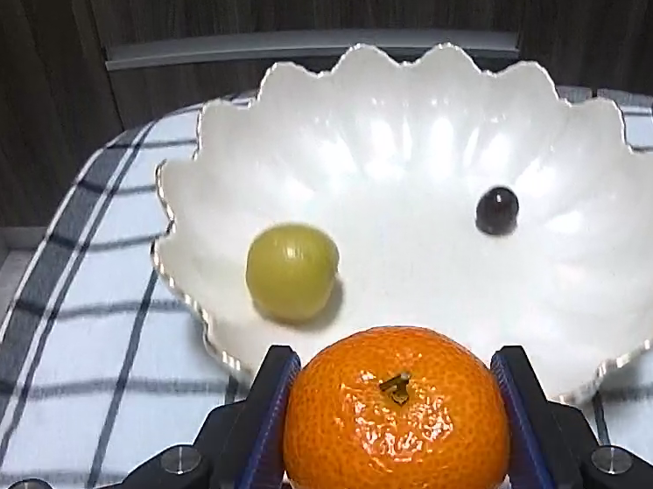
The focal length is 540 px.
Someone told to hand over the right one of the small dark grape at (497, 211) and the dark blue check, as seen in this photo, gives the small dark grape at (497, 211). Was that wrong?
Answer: no
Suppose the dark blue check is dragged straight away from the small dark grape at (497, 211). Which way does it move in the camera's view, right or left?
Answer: left
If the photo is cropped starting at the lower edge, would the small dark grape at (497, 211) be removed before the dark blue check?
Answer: no
